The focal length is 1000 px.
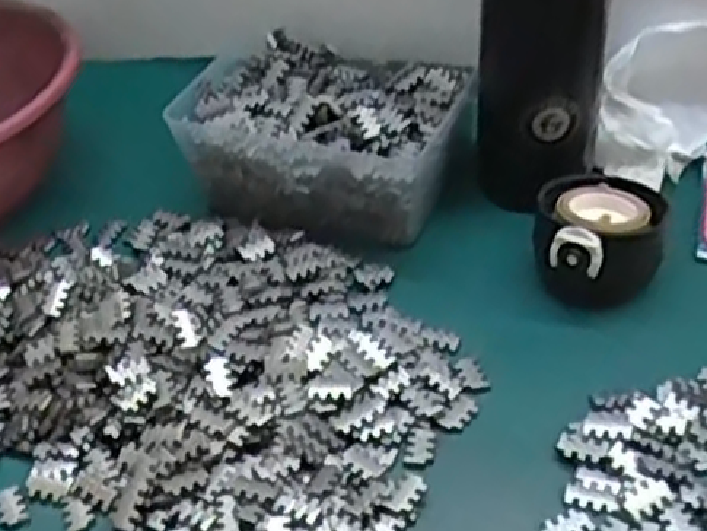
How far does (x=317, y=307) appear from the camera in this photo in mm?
505

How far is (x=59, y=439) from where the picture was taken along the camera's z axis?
0.44m

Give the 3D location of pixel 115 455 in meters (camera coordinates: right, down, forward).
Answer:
(-0.104, 0.083, 0.433)

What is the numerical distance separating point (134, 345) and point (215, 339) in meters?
0.04

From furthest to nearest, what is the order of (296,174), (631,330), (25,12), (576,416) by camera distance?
1. (25,12)
2. (296,174)
3. (631,330)
4. (576,416)

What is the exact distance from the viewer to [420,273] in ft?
1.72

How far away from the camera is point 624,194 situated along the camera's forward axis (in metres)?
0.50

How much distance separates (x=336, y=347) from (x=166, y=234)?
0.470ft

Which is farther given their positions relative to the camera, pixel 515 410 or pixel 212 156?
pixel 212 156

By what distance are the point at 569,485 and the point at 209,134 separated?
0.27 metres

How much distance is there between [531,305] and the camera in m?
0.50

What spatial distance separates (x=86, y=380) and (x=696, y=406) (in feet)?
0.89

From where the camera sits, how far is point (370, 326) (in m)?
0.49

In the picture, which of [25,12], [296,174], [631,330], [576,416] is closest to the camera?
[576,416]

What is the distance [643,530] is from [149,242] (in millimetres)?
304

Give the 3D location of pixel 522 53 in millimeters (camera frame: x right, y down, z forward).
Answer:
(89, -111, 526)

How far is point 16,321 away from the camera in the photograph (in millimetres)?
495

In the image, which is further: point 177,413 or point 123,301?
point 123,301

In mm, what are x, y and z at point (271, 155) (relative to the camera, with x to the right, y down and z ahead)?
(-44, -60, 540)

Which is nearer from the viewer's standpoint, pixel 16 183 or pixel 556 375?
pixel 556 375

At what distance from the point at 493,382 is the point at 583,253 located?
0.07 metres

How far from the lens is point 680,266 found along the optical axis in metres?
0.51

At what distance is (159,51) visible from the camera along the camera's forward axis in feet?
2.31
